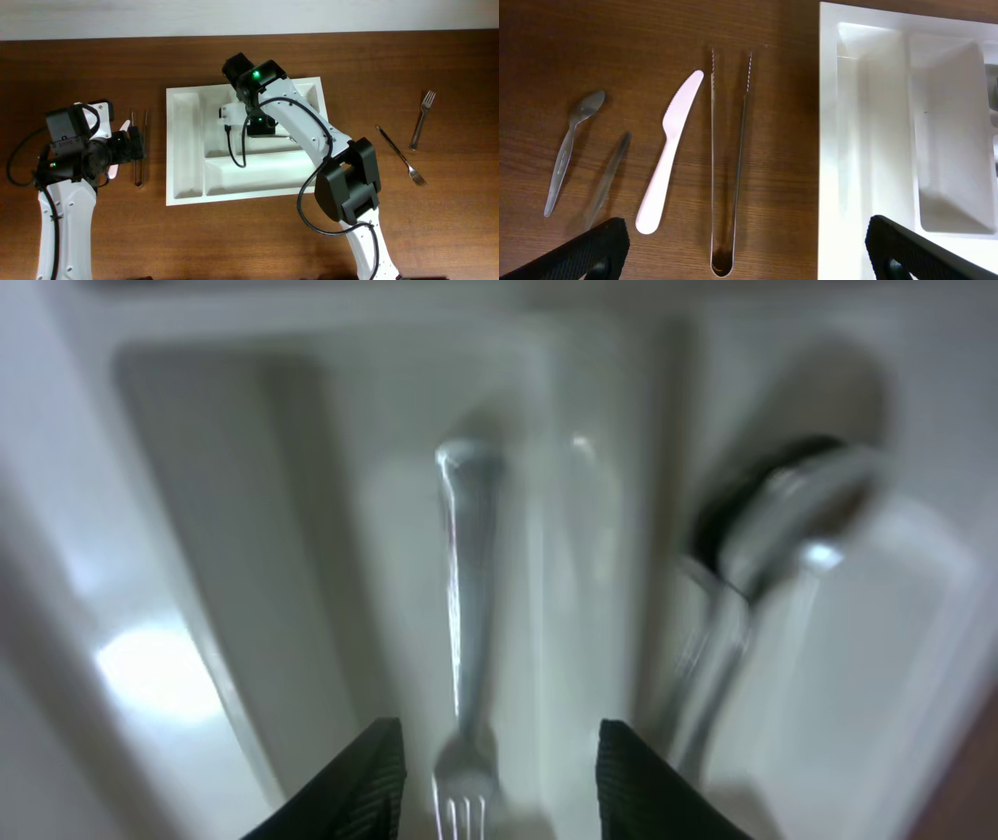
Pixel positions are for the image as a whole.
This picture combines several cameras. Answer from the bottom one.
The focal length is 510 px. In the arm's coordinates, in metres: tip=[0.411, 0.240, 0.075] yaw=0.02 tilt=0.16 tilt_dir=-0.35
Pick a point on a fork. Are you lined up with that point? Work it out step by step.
Fork: pixel (464, 592)
Spot straight below the gripper: (460, 553)
Gap right in the image ≈ 0.001 m
Gap up in the image ≈ -0.015 m
Image right, in the arm's axes = (cos(yaw), sin(yaw)) = (cos(0.02), sin(0.02)) = (1.000, 0.020)
Image up, in the arm's axes = (-sin(yaw), cos(yaw)) = (-0.020, 1.000)
Move = gap right · image right + gap up · image up = 0.001 · (1.000, 0.020) + (-0.015) · (-0.020, 1.000) = (0.001, -0.015) m
Target = tip + move = (0.411, 0.240) + (0.001, -0.015) = (0.412, 0.225) m
Distance to move = √(0.001² + (-0.015)²) = 0.015 m
Lined up (within 0.02 m)? 0.015 < 0.02, so yes
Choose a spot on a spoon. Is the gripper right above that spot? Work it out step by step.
Spoon: pixel (788, 514)
Spot straight below the gripper: (460, 553)
Gap right in the image ≈ 0.106 m
Gap up in the image ≈ 0.011 m
Image right, in the arm's axes = (cos(yaw), sin(yaw)) = (cos(0.02), sin(0.02)) = (1.000, 0.020)
Image up, in the arm's axes = (-sin(yaw), cos(yaw)) = (-0.020, 1.000)
Move = gap right · image right + gap up · image up = 0.106 · (1.000, 0.020) + 0.011 · (-0.020, 1.000) = (0.106, 0.013) m
Target = tip + move = (0.411, 0.240) + (0.106, 0.013) = (0.517, 0.253) m
Distance to move = √(0.106² + 0.013²) = 0.107 m
Lined up (within 0.02 m)? 0.107 ≥ 0.02, so no
